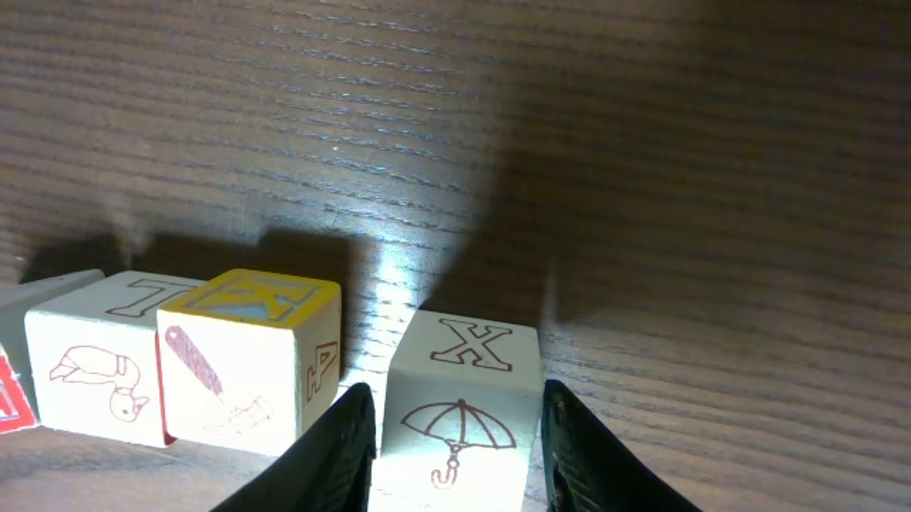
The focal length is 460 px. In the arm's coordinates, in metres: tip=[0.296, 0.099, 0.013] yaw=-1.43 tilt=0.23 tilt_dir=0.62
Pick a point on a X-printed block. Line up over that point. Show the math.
X-printed block: pixel (466, 376)
Going straight down, the gripper lands at: (450, 423)
Offset right in the picture ≈ 0.003 m
Offset up in the picture ≈ 0.014 m
Picture right, in the arm's axes = (cos(yaw), sin(yaw)) = (cos(-1.43), sin(-1.43)) = (0.140, -0.990)
Picture up, in the arm's axes = (-sin(yaw), cos(yaw)) = (0.990, 0.140)
Move = offset right × picture right + offset up × picture up = 0.003 × (0.140, -0.990) + 0.014 × (0.990, 0.140) = (0.014, -0.001) m
Goal = tip + move = (0.296, 0.099) + (0.014, -0.001) = (0.310, 0.098) m
Distance to move = √(0.014² + (-0.001)²) = 0.014 m
Lined up to begin with (within 0.02 m)? 0.014 < 0.02, so yes
